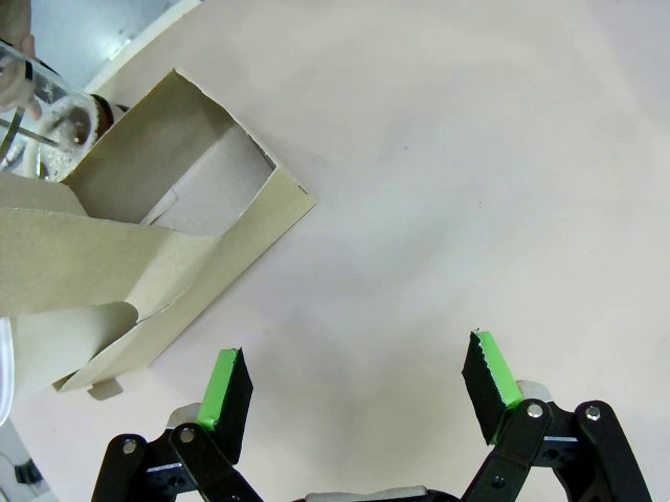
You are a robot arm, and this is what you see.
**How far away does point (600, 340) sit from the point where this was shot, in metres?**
0.210 m.

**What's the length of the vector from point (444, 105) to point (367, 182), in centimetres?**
7.6 cm.

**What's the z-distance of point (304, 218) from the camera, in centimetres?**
24.5 cm.

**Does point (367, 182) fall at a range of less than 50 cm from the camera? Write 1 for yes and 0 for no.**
1

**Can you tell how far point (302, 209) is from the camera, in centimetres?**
23.2 cm.

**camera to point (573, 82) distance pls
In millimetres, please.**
222 mm.

